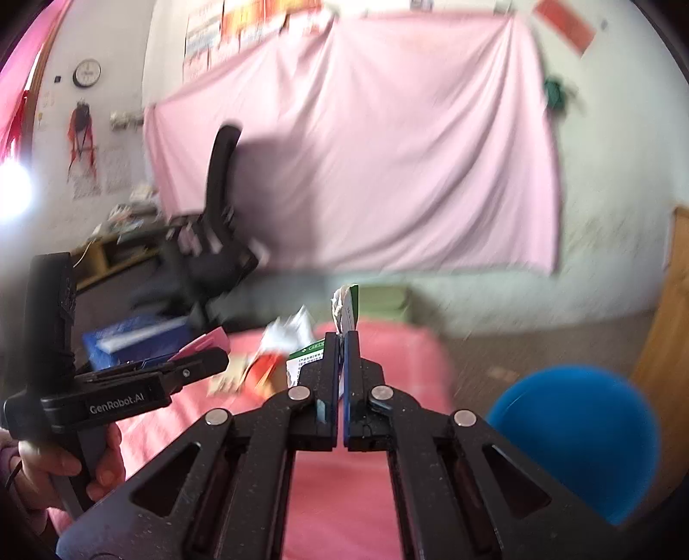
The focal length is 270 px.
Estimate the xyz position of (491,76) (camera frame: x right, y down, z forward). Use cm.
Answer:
(56.6, -74.2, 66.0)

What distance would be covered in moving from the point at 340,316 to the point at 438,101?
98.5cm

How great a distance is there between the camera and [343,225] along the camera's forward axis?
40.11 inches

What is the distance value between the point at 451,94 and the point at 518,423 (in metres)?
1.009

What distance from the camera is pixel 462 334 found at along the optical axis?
110.4 centimetres

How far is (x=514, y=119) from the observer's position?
69.1 centimetres

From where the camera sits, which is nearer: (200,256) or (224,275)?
(224,275)

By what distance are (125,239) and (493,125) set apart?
4.163 feet

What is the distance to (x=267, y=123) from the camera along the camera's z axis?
0.936 meters

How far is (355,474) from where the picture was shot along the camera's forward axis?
0.162 meters

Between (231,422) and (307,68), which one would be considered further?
(307,68)

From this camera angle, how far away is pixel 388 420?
7.1 cm

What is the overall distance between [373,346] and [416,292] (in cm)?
79.8

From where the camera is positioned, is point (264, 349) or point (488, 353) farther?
point (488, 353)

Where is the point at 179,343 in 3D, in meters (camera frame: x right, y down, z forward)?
(-0.243, 0.104, 0.335)

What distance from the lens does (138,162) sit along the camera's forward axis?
111.5 cm

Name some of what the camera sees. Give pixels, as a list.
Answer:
- blue round bin (577, 440)

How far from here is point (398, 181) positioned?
90.9 cm
